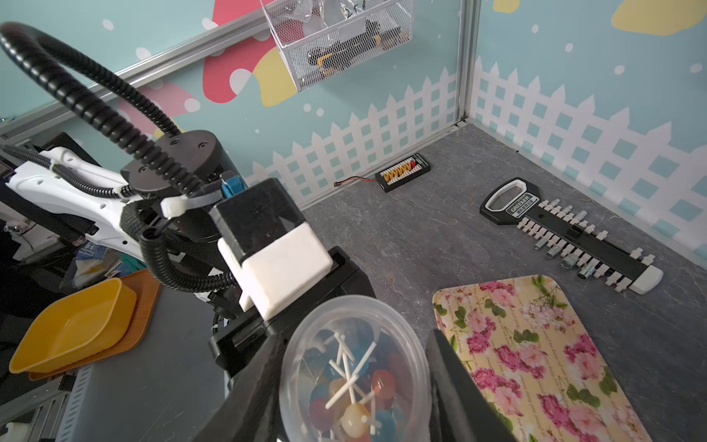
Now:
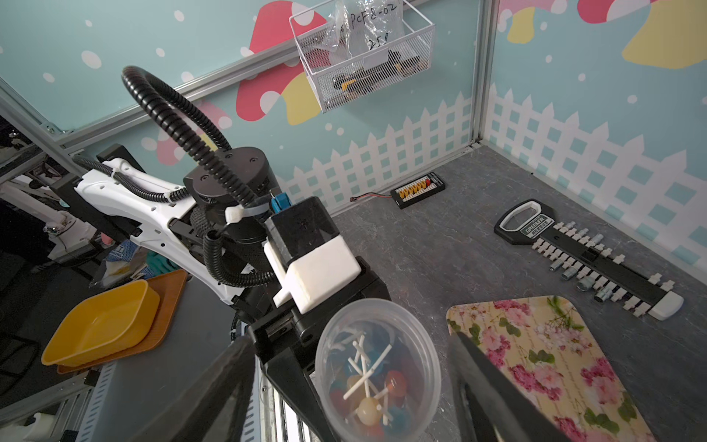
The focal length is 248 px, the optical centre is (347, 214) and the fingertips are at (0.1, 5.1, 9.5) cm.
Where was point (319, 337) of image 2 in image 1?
[284, 348]
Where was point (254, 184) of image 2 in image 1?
[204, 173]
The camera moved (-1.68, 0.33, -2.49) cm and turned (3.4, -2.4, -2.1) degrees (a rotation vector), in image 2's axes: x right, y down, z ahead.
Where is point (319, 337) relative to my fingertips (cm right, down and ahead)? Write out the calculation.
In image 1: (284, 348)
Lens distortion: small
Without the rotation = (284, 348) rotated by (-3.4, 2.4, 2.1) degrees = (288, 364)
Disparity in x = 288 − 319 = -31 px
Pixels from centre = 288 − 347 = -59 px
Depth = (focal length × move right − pixels from centre × move ahead) ÷ disparity = (248 × (-1.68) − (-59) × (-2.49)) ÷ (-31) = (-416.64 − 146.91) ÷ (-31) = -563.55 ÷ (-31) = 18.2 cm
Right of the camera ≈ -2.1 cm
Down from the camera ≈ 8.4 cm
From the fingertips = (right, down, depth) − fingertips = (-2.1, 8.4, 18.2) − (0.1, 5.1, 9.5) = (-2.2, 3.3, 8.7) cm
Would closing now pinch that exact spot? no
